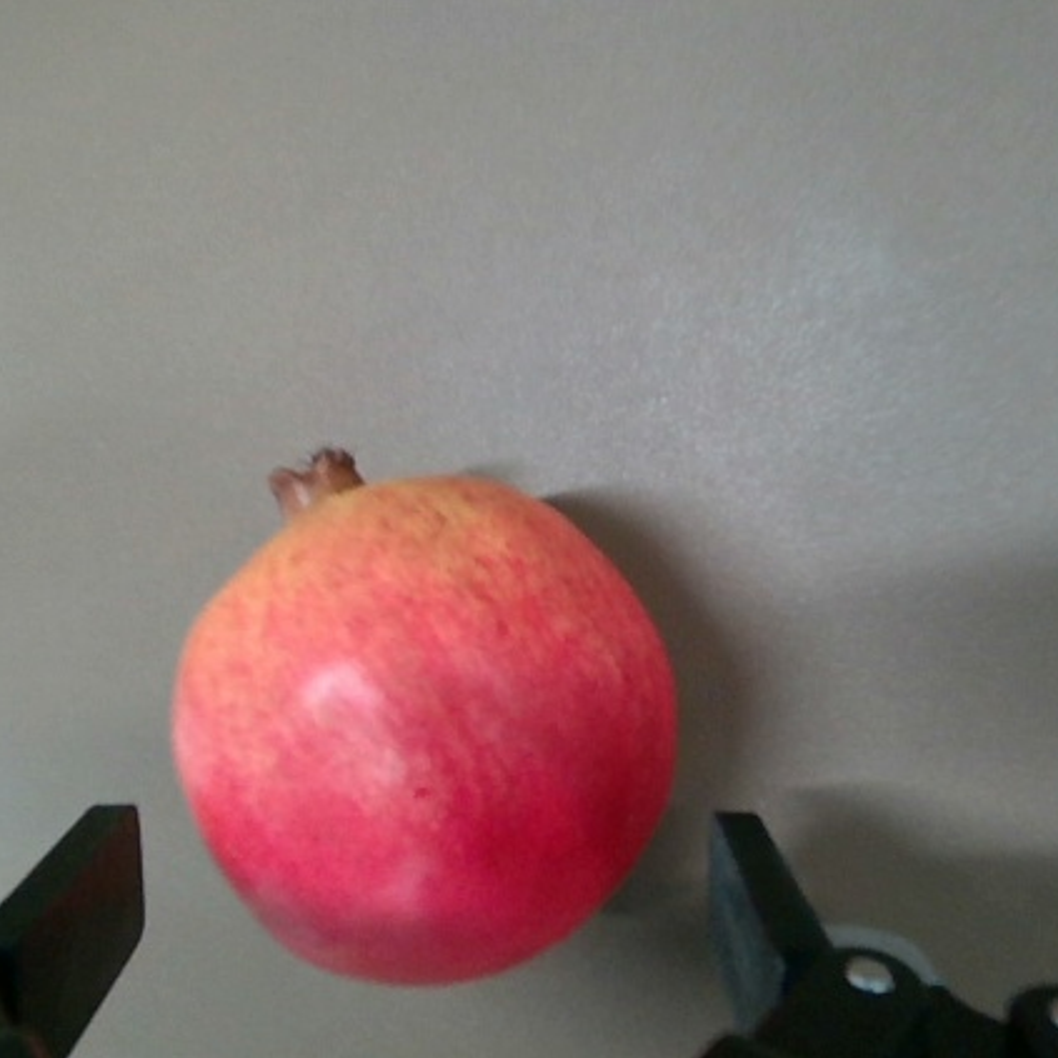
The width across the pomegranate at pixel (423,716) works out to 3.0 in.
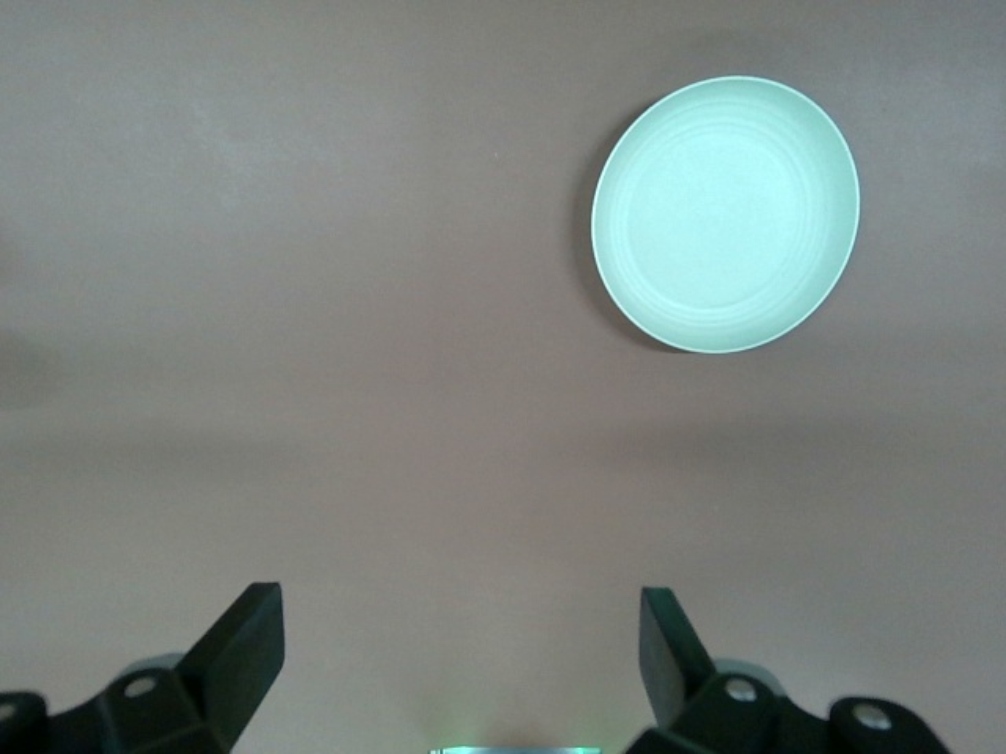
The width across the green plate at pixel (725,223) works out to 8.8 in.
